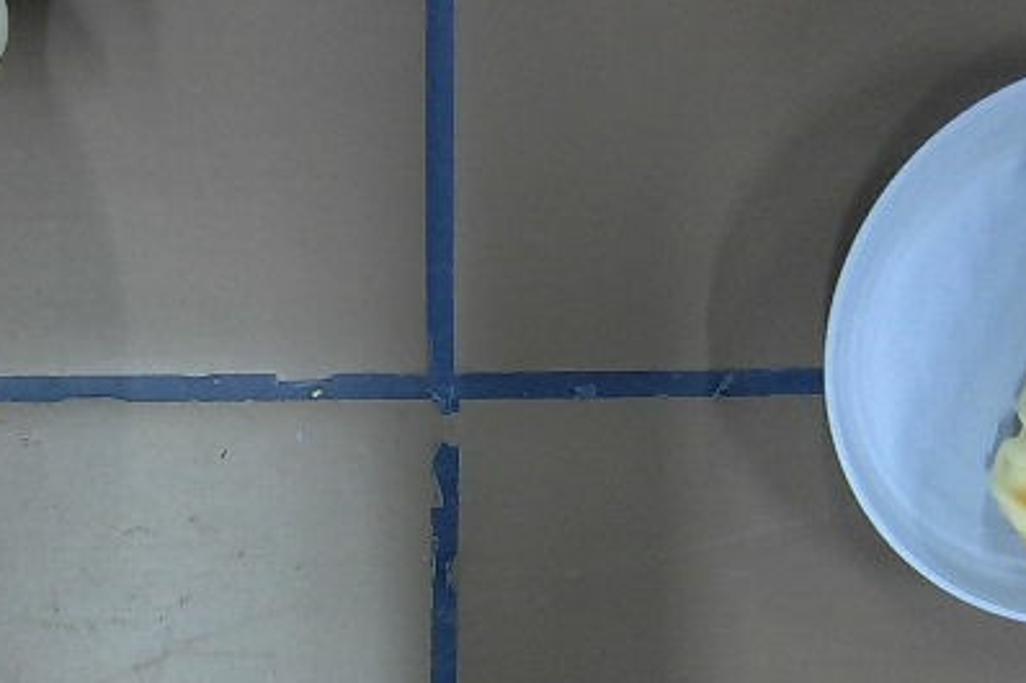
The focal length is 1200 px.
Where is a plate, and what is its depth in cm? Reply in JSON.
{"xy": [970, 243], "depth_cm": 43.8}
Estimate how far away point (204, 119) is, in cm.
43.8
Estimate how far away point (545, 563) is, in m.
0.46
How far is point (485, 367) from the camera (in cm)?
45.1
